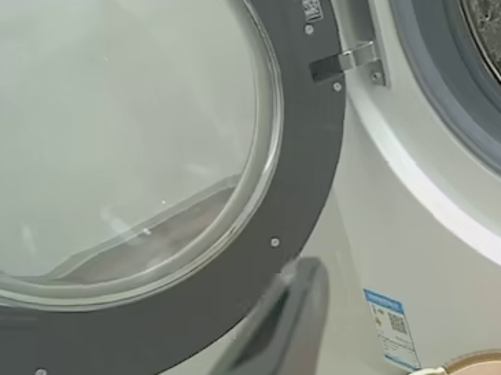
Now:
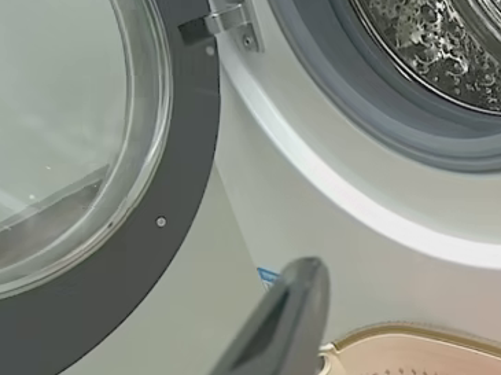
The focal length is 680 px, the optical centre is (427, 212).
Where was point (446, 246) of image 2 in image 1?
out of view
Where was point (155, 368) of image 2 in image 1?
out of view
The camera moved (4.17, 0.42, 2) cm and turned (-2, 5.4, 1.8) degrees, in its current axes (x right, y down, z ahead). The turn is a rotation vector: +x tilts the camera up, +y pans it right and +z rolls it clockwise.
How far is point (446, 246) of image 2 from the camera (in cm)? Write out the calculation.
Match in image 1: out of view, so can't triangulate
Depth by eye ≈ 54.1 cm
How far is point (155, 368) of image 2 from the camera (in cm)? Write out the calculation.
Match in image 1: out of view, so can't triangulate
Depth by eye ≈ 82.1 cm
